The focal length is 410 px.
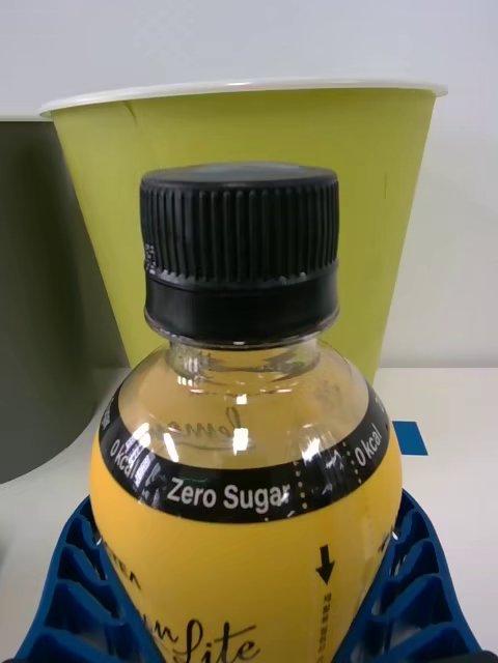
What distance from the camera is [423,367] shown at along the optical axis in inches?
15.87

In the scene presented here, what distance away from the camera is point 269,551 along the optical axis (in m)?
0.074

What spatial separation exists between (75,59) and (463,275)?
1.154 feet

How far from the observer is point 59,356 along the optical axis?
0.289 metres

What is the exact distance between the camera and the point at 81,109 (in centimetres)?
15.4

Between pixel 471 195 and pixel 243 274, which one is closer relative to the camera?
pixel 243 274

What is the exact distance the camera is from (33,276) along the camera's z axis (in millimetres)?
252

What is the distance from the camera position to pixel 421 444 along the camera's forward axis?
0.988 feet

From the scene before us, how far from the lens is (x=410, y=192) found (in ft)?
0.654

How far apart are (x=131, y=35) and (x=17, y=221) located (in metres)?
0.161

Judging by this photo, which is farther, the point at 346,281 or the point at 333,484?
the point at 346,281

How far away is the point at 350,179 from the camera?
16.0 cm

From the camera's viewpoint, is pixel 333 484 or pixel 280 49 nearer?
pixel 333 484

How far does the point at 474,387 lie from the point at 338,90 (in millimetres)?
311

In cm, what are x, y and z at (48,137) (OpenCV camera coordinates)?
(-12.0, -11.8, 24.2)

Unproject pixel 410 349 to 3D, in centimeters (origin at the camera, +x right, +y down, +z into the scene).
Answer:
(15.8, 1.7, 39.3)

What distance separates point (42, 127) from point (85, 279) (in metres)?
0.149

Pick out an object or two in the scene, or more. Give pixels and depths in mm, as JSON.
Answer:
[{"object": "light green bin", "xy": [254, 130], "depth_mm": 140}, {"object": "bottle", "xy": [244, 508], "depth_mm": 74}]
